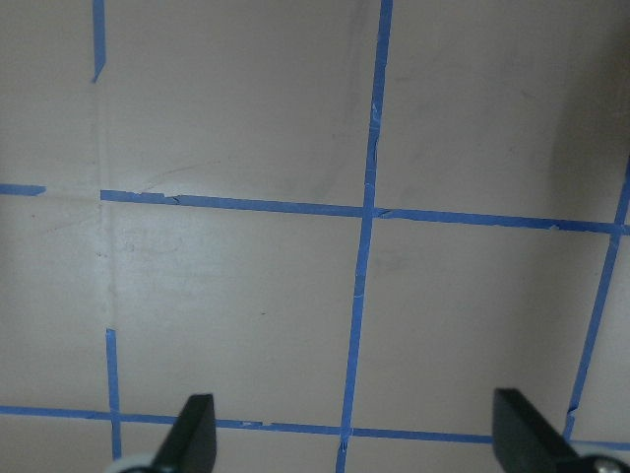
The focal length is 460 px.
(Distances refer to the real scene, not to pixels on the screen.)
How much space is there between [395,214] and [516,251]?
0.12m

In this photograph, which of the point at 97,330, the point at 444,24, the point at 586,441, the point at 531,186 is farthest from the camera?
the point at 586,441

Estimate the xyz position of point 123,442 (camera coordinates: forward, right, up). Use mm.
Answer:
(493, -209, -223)

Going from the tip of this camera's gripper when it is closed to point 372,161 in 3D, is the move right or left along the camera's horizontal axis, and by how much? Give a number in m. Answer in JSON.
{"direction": "right", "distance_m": 0.039}

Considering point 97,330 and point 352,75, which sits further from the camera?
point 97,330

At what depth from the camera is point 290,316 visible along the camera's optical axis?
454 mm

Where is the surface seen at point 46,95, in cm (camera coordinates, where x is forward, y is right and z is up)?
(40.2, -23.8, 12.5)

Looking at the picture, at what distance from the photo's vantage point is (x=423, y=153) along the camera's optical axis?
413mm

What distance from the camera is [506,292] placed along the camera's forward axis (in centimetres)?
44.7

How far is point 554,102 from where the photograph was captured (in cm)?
40.1

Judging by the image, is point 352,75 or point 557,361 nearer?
point 352,75

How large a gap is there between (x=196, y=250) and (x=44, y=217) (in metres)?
0.14

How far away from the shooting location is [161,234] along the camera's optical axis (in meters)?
0.43

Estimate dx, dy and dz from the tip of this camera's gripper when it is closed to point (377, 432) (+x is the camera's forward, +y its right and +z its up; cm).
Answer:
(32.8, 5.3, -15.1)

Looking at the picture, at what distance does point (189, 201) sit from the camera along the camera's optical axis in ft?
1.39

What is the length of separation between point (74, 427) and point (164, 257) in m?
0.22

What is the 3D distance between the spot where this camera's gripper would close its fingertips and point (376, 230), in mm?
282

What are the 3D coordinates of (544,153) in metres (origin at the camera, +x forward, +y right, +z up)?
(0.412, 0.205, 0.075)

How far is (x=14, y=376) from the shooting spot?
474 millimetres

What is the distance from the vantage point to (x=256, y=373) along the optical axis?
47.1cm

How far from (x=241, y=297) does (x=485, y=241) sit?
24.0cm

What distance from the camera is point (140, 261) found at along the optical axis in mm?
441

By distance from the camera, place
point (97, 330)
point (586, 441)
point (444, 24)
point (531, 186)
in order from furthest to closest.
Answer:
point (586, 441) → point (97, 330) → point (531, 186) → point (444, 24)

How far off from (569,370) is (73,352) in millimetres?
508

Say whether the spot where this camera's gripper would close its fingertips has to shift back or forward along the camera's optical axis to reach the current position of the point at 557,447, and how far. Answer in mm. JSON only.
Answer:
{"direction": "back", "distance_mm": 50}

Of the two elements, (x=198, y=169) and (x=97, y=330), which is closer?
(x=198, y=169)

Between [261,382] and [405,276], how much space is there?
0.604 ft
